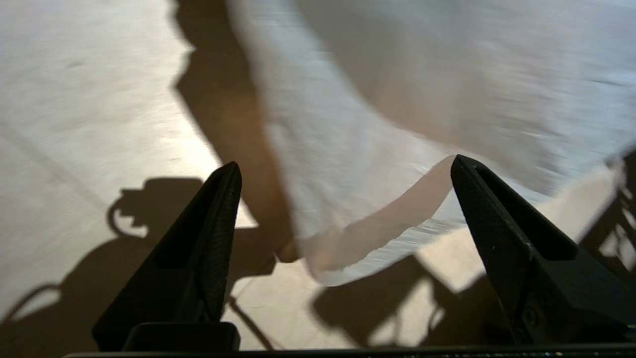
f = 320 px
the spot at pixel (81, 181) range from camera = 286 mm.
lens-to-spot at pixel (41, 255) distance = 278 mm.
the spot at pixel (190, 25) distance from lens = 310 mm.
